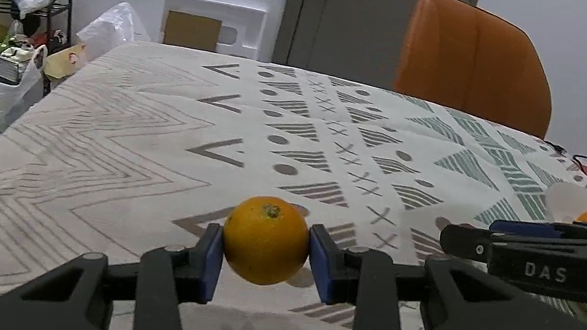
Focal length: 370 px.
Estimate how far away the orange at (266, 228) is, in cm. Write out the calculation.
True span ≈ 3.5 cm
Endpoints: (266, 196), (266, 284)
Span in the image = 284 − 196 = 88 px
Depth = focal length × true span ÷ span in the image = 370 × 3.5 ÷ 88 = 14.7 cm
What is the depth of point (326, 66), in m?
1.719
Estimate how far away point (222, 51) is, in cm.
164.2
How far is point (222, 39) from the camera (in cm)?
162.3
